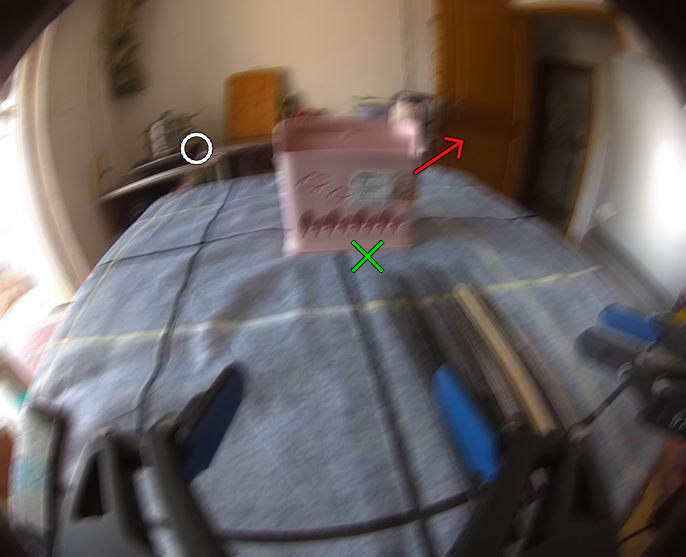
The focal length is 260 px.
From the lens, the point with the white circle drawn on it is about 110.4 centimetres away.
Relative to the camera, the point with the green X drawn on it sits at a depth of 27.5 centimetres.
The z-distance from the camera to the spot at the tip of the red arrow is 124.3 centimetres.
